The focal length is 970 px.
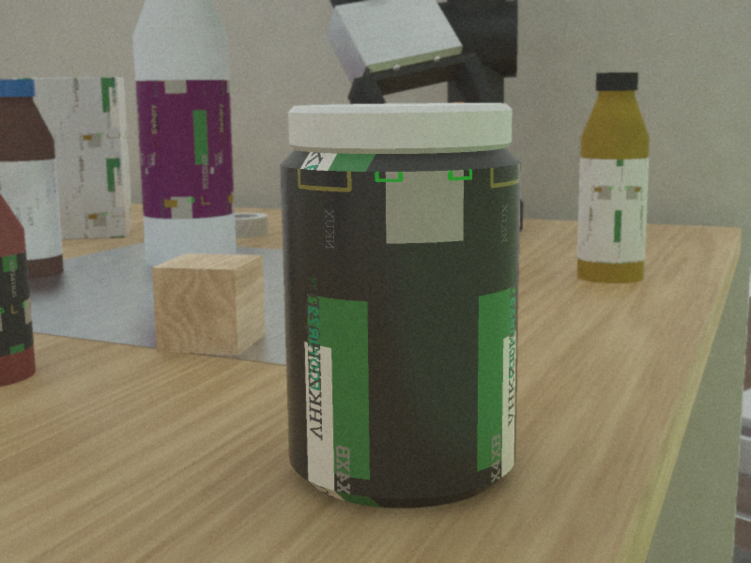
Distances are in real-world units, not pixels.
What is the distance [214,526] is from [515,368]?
11.7cm

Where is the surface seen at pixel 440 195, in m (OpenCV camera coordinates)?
(0.021, -0.027, 0.304)

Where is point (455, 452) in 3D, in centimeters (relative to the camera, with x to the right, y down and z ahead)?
(2.7, 5.7, 32.3)

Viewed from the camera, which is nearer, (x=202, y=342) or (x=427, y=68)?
(x=202, y=342)

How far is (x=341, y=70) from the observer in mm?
1164

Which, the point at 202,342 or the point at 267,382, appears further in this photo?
the point at 202,342

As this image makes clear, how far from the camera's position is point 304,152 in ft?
1.063

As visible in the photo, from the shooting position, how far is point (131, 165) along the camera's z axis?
1.307 metres

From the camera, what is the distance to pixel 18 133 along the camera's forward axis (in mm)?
730

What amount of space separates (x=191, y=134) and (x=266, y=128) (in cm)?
45.3

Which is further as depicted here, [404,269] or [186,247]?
[186,247]

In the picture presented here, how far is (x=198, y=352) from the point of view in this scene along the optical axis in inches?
20.71

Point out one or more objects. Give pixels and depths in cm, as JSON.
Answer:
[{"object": "cube", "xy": [208, 303], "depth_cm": 51.9}, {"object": "box", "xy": [88, 154], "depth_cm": 94.6}]

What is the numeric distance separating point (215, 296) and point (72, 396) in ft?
0.314

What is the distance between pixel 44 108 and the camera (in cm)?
93.2

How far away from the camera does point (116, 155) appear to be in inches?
37.39

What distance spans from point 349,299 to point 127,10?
1.066 metres

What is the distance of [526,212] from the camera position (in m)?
1.107
